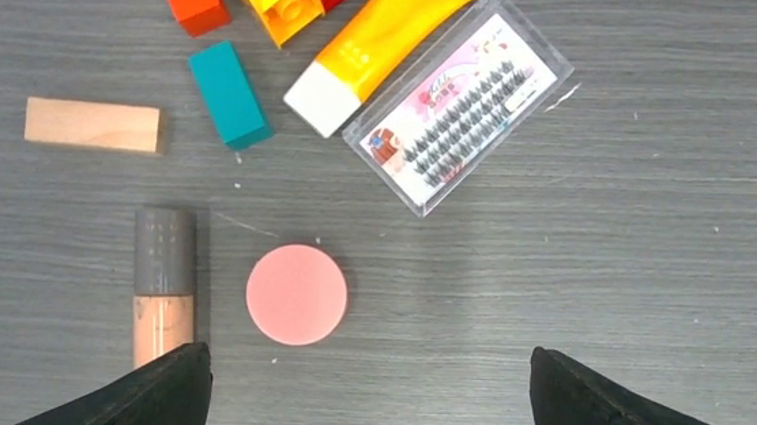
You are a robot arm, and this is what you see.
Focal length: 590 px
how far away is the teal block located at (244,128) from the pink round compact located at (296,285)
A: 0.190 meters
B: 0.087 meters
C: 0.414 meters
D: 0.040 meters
B
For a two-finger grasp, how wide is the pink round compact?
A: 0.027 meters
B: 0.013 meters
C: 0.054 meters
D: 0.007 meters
C
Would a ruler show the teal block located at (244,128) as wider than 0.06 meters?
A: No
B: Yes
A
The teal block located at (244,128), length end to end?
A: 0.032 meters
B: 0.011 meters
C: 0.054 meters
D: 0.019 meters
C
